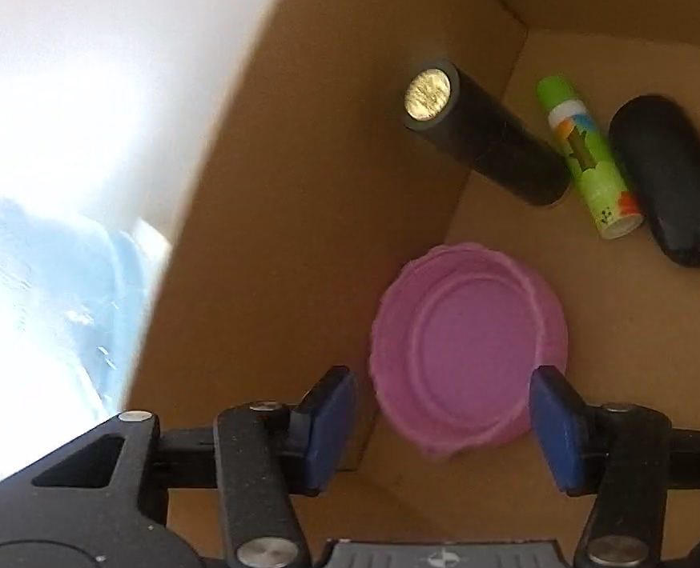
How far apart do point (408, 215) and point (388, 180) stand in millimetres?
18

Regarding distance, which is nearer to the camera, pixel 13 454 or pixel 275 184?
pixel 275 184

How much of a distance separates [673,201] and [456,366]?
95 millimetres

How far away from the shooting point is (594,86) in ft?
0.660

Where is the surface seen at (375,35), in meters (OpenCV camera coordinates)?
(0.007, -0.081, 0.183)

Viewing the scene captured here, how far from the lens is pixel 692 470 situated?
0.078 meters

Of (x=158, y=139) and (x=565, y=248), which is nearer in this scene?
(x=565, y=248)

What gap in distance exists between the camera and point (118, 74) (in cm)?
65.4

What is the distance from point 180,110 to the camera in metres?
0.724

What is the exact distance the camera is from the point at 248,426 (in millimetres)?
94

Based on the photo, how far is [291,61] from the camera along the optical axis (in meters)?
0.170

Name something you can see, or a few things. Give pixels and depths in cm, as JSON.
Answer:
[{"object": "gold cap", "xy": [428, 95], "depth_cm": 15.7}]

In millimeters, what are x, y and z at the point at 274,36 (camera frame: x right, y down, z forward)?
(-24, -71, 163)

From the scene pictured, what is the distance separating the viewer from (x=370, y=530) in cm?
20.2

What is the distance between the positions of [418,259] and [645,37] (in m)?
0.118

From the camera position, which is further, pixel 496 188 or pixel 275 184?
pixel 496 188

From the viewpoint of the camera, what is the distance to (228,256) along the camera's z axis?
180mm

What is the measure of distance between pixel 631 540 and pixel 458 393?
0.499 feet
